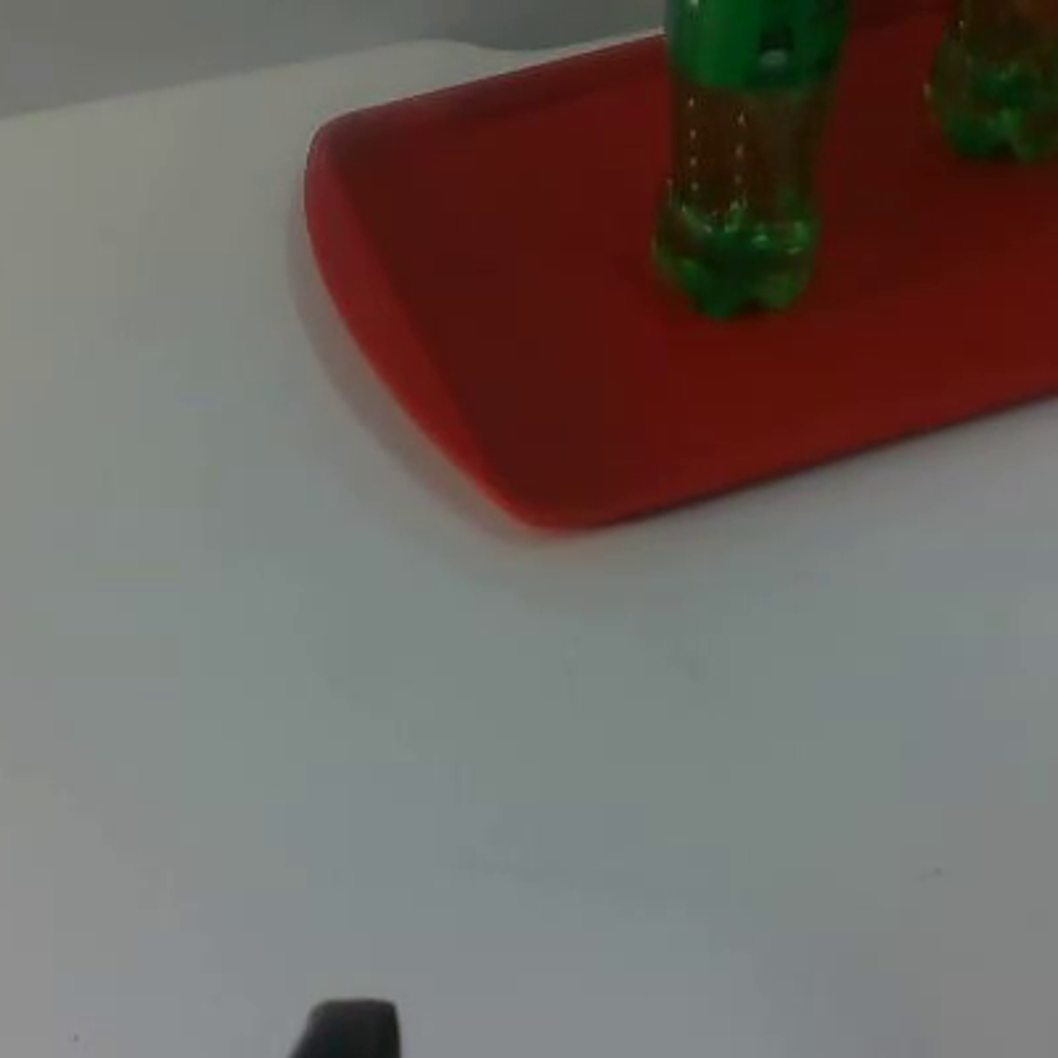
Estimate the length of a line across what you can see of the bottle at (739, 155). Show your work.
Real size: about 4.9 cm
Edges: (673, 152), (815, 160)
Size in pixels = sqrt((815 - 673)^2 + (160 - 152)^2) = 142 px
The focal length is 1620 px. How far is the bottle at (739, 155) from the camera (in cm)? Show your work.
Depth = focal length * real size / size in pixels = 1620 * 4.9 / 142 = 55.9 cm
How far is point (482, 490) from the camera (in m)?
0.557
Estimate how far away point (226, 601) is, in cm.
53.0
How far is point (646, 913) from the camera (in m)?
0.450
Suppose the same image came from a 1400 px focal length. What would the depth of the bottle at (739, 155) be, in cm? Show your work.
Depth = focal length * real size / size in pixels = 1400 * 4.9 / 142 = 48.3 cm
